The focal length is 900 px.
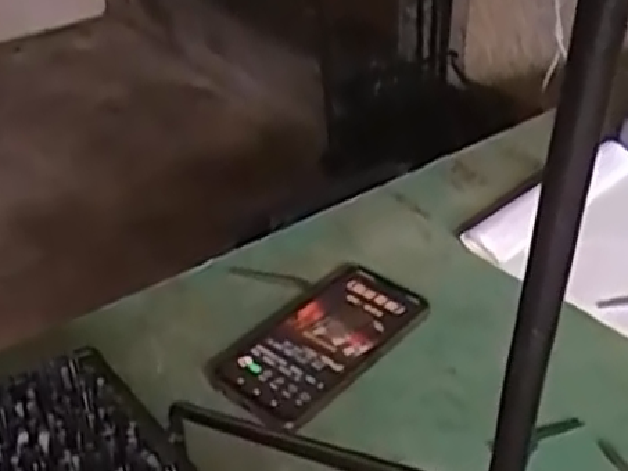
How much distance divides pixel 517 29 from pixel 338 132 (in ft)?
1.050

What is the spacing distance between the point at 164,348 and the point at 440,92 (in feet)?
2.888

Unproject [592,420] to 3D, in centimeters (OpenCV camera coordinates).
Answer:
(18.2, 12.1, 59.2)

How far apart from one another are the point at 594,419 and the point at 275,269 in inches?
10.20

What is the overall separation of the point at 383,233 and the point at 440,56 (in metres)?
0.662

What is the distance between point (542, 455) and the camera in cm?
56.2

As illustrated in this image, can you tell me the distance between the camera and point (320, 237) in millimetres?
747

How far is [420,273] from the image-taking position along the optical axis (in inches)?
29.18

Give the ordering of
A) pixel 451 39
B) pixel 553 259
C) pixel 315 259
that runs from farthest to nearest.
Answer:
pixel 451 39
pixel 315 259
pixel 553 259

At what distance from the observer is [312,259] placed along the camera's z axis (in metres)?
0.721

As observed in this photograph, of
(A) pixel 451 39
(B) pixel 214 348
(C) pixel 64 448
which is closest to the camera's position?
(C) pixel 64 448

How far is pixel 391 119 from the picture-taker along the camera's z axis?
1462 mm

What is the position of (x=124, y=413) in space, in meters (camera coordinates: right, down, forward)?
(-0.106, 0.099, 0.500)

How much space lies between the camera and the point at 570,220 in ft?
0.662

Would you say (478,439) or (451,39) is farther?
(451,39)

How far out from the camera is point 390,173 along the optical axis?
84.0 centimetres

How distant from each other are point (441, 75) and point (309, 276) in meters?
0.751

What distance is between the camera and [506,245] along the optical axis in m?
0.719

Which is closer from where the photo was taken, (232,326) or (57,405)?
(57,405)

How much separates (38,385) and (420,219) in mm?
367

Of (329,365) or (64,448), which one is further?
(329,365)

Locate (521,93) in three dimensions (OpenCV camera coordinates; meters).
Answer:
(0.337, -0.231, 1.458)

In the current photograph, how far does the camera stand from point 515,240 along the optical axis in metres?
0.730
